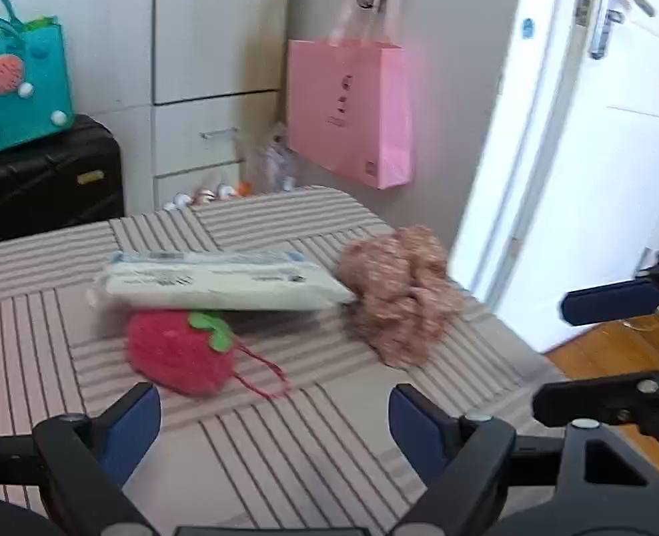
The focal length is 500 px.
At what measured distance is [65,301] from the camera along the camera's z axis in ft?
0.925

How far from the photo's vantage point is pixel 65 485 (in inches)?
2.54

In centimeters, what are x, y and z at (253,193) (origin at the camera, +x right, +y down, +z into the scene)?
(-19.0, -18.9, 123.7)

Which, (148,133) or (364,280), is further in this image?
(148,133)

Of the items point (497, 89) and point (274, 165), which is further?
point (274, 165)

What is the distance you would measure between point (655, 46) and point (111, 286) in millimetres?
1082

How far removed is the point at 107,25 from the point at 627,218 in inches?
50.58

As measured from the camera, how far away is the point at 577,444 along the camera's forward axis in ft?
0.272

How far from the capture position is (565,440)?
0.085 meters

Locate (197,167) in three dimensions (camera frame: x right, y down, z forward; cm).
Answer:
(-32.1, -24.9, 118.1)

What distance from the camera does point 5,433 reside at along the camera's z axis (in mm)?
197

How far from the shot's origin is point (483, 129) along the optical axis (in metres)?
0.743

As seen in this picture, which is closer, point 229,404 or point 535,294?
point 229,404

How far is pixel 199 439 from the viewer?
0.223 meters

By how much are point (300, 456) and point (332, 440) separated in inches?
0.78

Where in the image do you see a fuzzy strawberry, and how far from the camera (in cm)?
(179, 353), 22.8 cm

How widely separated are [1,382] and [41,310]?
0.061 m

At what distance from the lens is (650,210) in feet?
3.872
